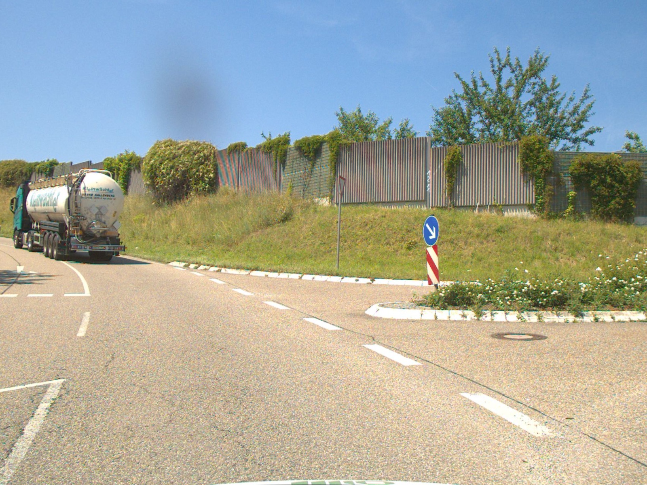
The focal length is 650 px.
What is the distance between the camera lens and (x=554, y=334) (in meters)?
9.92

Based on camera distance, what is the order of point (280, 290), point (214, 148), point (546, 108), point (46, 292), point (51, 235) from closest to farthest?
point (46, 292) < point (280, 290) < point (51, 235) < point (546, 108) < point (214, 148)

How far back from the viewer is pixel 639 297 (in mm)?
12459

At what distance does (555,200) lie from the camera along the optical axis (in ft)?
93.0

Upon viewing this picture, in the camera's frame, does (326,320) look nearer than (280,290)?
Yes

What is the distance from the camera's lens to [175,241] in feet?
120

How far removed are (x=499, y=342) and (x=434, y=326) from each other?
5.15ft

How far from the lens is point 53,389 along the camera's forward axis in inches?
255

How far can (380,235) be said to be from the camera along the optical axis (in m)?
27.4

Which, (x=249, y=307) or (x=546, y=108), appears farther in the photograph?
(x=546, y=108)

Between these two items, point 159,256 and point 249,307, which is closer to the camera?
point 249,307

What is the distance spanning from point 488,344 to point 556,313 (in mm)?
3355

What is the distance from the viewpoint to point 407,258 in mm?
25083

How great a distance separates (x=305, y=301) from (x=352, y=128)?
26.5 m

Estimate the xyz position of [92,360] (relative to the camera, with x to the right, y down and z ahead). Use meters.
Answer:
(-2.84, 1.38, 7.99)

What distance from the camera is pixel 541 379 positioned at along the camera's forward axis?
710 centimetres

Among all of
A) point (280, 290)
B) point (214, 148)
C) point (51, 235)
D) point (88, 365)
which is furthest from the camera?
point (214, 148)

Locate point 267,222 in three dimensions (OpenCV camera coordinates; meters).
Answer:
(-2.76, -0.97, 32.38)

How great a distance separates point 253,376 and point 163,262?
21.3 meters

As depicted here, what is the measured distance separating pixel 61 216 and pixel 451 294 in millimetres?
22074

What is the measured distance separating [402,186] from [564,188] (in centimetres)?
725

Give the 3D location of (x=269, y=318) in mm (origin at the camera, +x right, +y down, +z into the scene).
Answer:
(-971, 1313, 11815)

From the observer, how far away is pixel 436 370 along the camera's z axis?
767 cm
